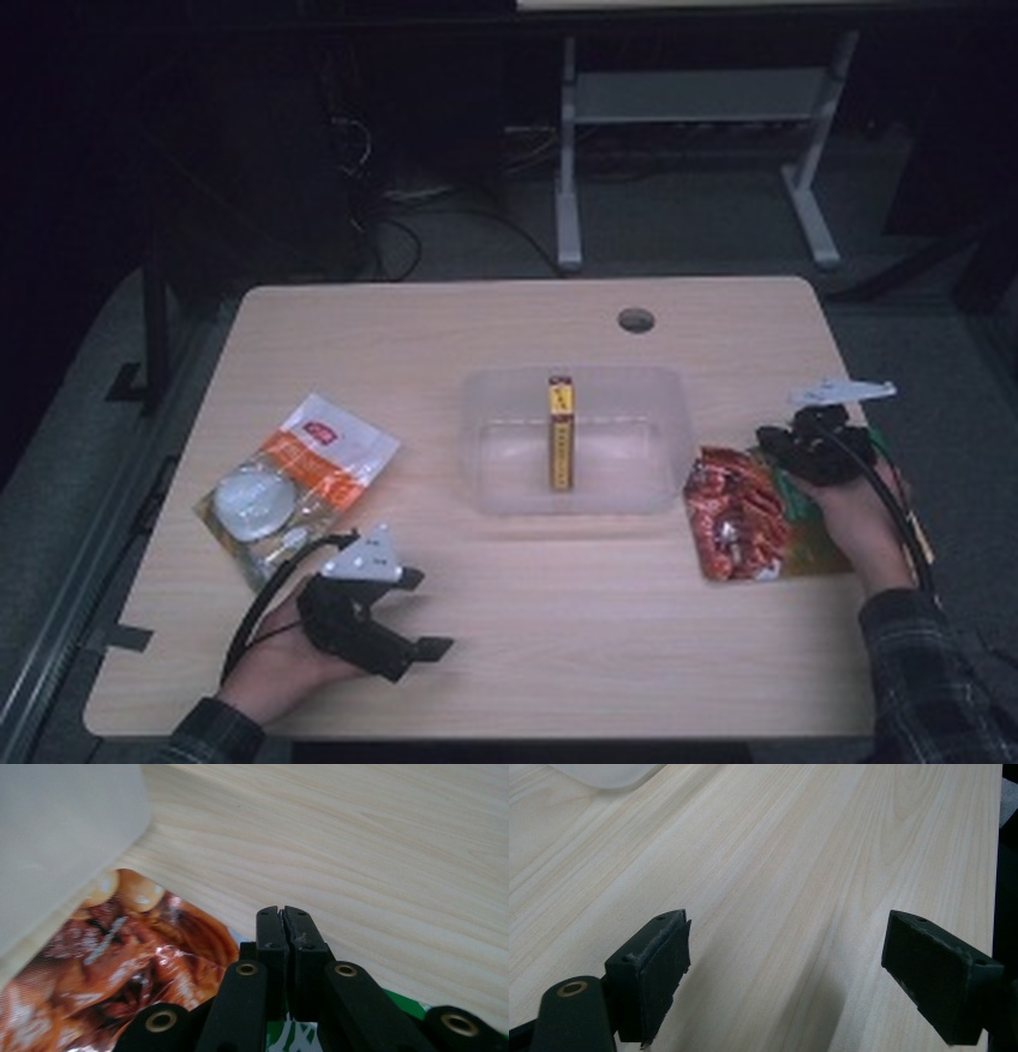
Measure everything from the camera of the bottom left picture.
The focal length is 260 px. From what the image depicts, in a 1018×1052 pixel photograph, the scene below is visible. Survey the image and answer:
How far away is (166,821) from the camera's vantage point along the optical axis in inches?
6.96

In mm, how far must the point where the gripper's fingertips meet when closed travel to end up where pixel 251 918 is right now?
30

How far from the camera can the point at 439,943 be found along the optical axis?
13.6cm

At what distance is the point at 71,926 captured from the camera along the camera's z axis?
133 millimetres

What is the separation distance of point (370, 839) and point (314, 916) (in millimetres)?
75

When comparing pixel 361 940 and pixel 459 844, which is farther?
pixel 459 844

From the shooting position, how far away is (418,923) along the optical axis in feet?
0.466

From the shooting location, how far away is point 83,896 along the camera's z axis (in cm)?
14.3

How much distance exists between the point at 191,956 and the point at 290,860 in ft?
0.273

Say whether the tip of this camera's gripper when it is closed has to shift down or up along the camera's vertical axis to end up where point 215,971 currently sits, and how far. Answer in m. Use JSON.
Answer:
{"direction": "down", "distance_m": 0.024}

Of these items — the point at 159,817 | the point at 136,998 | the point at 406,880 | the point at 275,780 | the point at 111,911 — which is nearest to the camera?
the point at 136,998

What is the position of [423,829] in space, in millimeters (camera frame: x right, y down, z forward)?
(118, -55, 181)

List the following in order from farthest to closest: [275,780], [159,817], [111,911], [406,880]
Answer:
[275,780], [159,817], [406,880], [111,911]

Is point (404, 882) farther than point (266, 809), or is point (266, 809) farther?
point (266, 809)

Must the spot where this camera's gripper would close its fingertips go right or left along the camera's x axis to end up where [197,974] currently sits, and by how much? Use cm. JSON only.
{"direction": "left", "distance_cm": 3.6}

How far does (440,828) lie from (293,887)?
4.75 inches

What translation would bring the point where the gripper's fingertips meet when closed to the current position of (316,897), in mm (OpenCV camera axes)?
(27, -12, 37)

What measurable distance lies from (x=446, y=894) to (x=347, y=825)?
0.074m

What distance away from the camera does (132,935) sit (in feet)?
0.429

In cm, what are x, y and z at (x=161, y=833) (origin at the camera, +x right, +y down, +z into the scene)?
(-6.1, -4.9, 17.1)

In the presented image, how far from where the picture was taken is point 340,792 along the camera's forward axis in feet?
0.655

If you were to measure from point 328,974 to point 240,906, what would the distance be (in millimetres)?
84

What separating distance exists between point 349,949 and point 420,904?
0.054 metres

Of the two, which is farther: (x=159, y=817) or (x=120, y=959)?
(x=159, y=817)

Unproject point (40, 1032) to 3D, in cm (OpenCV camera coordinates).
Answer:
(-8.9, 5.2, 10.8)

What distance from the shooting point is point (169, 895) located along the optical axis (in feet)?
0.475

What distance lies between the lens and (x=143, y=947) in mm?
128
